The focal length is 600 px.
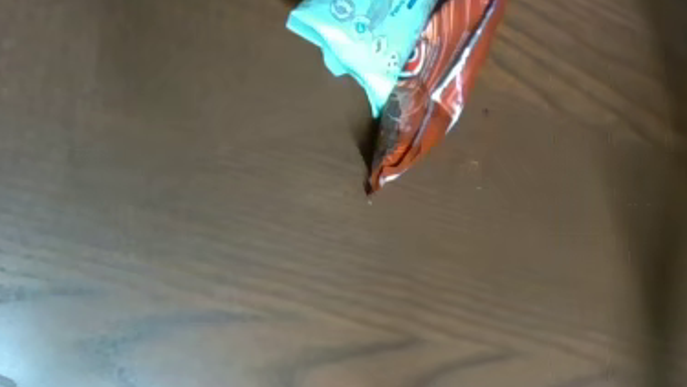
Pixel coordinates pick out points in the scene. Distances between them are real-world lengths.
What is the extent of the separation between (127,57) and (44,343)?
166mm

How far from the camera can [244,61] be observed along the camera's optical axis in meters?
0.356

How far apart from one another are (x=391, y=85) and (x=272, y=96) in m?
0.072

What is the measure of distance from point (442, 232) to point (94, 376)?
0.242m

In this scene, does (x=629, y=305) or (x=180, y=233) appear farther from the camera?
(x=629, y=305)

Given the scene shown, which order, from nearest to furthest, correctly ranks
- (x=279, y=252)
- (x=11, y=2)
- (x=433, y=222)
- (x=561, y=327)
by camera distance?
1. (x=11, y=2)
2. (x=279, y=252)
3. (x=433, y=222)
4. (x=561, y=327)

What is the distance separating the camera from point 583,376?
47.3 centimetres

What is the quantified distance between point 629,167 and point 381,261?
0.223 metres

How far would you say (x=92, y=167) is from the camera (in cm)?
32.6

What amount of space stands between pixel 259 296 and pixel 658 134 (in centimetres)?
34.5

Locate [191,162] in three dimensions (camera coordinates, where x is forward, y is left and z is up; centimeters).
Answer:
(34.7, 8.9, 1.8)

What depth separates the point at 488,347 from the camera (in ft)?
1.429

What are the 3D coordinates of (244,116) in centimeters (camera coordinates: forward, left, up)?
(35.8, 5.9, 4.5)

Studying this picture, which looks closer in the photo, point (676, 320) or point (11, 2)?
point (11, 2)

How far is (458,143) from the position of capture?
0.416 metres

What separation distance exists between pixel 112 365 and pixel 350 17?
0.795 feet

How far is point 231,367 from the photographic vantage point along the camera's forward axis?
362 millimetres

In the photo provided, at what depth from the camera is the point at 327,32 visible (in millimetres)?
342

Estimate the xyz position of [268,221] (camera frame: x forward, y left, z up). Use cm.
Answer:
(36.6, 4.7, -1.7)

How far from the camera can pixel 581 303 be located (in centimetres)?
46.8

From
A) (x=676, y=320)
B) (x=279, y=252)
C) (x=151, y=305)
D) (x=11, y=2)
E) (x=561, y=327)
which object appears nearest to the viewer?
(x=11, y=2)

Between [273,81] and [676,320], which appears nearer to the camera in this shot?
[273,81]

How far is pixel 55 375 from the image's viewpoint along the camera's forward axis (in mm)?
322
